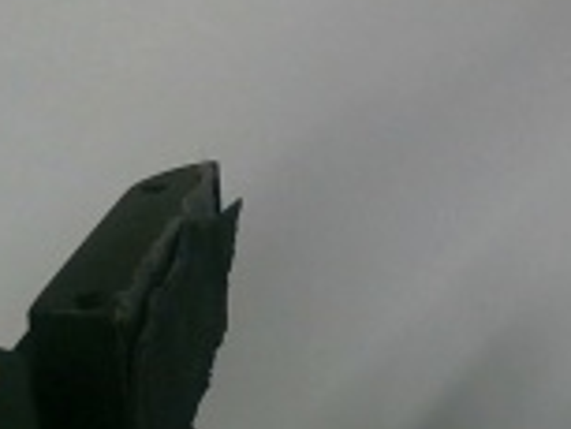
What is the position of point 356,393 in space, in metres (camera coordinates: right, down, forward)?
(0.014, 0.035, 0.160)

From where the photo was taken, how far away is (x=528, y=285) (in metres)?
0.167

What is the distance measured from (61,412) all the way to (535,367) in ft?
0.360

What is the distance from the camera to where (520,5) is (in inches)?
7.90

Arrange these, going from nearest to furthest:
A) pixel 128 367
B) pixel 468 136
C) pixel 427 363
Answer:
pixel 128 367, pixel 427 363, pixel 468 136

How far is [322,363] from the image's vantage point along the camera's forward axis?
0.163 m

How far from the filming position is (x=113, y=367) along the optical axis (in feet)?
0.238

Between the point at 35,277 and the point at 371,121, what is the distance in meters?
0.081

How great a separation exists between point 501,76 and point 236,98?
0.064 meters

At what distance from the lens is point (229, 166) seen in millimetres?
186

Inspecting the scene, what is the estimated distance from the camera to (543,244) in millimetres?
170

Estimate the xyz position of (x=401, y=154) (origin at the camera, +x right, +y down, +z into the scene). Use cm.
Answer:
(2.7, -1.4, 18.4)

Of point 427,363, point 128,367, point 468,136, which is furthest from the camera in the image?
point 468,136

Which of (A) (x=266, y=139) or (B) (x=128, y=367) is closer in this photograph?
(B) (x=128, y=367)

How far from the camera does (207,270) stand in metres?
0.097

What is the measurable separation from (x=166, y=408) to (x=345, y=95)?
12.3 cm

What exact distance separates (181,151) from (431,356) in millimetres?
73

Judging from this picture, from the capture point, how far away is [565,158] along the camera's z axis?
0.588ft

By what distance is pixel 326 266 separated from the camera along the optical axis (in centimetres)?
17.3

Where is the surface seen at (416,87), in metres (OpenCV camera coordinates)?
(0.032, -0.031, 0.192)

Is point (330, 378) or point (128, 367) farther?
point (330, 378)

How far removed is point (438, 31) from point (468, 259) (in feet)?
0.205

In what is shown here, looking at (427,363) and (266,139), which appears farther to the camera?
(266,139)
